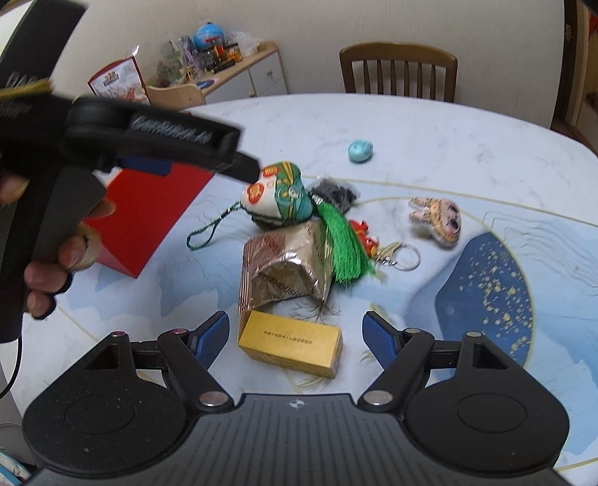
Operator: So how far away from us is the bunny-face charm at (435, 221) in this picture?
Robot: About 9 in.
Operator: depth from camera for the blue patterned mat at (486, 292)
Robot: It's roughly 8 in from the lens.
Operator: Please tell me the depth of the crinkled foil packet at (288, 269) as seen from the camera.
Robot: Roughly 9 in from the viewpoint.
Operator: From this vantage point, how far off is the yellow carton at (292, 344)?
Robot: I'd say 7 in.
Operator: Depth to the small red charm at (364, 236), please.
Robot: Looks like 10 in.
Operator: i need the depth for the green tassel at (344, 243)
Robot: 9 in or so.
